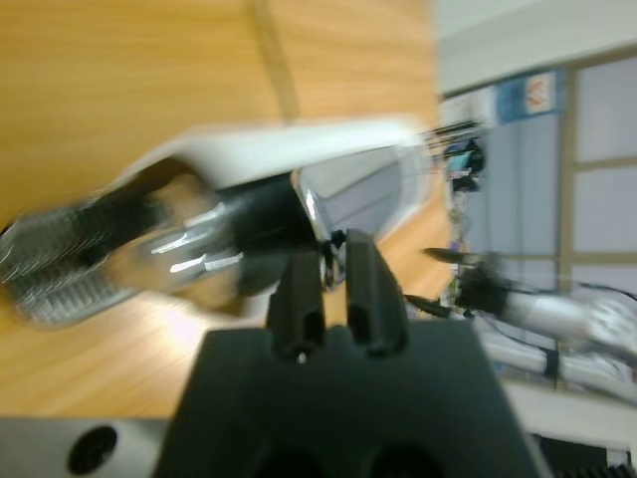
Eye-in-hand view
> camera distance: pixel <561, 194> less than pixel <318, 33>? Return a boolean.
False
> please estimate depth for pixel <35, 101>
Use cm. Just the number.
22.4
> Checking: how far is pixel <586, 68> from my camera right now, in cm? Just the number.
166.5
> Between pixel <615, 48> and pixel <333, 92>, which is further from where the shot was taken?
pixel <615, 48>
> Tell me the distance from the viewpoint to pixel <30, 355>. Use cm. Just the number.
23.2
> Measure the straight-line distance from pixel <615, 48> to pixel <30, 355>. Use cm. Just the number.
216.9
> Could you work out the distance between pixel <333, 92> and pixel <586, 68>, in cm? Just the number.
206.7
